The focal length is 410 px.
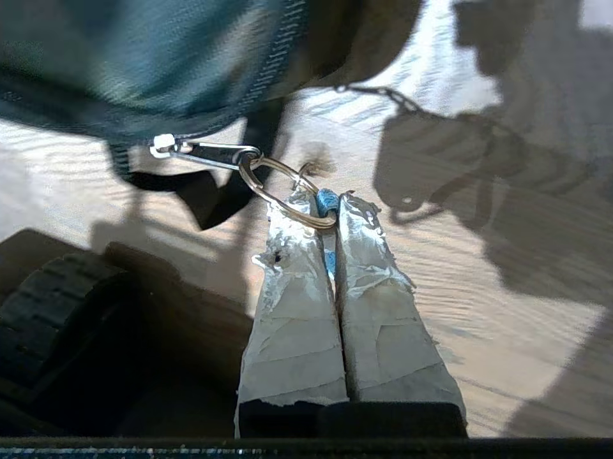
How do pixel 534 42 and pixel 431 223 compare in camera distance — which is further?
pixel 431 223

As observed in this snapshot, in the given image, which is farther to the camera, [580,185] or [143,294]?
[143,294]

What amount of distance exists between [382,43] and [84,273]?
29.4cm

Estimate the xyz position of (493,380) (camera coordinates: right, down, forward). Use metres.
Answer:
(0.166, 0.135, 0.370)

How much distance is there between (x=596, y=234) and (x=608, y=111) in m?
0.08

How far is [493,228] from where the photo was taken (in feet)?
0.99

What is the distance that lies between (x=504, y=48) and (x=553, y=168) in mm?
84

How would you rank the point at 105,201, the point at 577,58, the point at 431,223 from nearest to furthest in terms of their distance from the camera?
the point at 577,58 → the point at 431,223 → the point at 105,201

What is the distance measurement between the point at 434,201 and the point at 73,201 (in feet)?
1.09

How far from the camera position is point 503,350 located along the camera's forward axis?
35.2 centimetres

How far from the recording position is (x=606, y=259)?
0.29m

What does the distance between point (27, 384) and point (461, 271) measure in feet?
1.08

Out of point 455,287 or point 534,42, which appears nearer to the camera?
point 534,42

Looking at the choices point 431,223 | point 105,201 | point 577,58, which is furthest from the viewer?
point 105,201

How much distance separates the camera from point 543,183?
27.9 cm

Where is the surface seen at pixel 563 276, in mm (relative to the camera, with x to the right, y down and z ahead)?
(187, 34, 306)

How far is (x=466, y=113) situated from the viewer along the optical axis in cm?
27.0

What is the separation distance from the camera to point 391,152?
0.29 m

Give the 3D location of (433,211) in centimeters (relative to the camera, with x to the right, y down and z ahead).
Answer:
(9.3, -1.3, 30.8)

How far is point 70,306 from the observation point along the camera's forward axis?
315mm

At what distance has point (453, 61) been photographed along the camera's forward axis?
0.26 m

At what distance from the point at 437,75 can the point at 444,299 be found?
17.6 centimetres

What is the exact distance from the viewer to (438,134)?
0.28 metres
